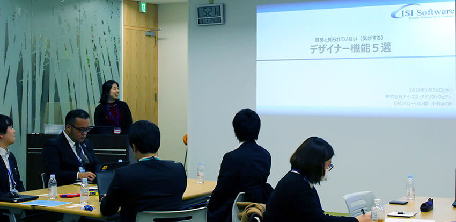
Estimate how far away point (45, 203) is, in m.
3.64
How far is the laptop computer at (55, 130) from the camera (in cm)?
729.7
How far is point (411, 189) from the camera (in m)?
4.21
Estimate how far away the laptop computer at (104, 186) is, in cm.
381.6
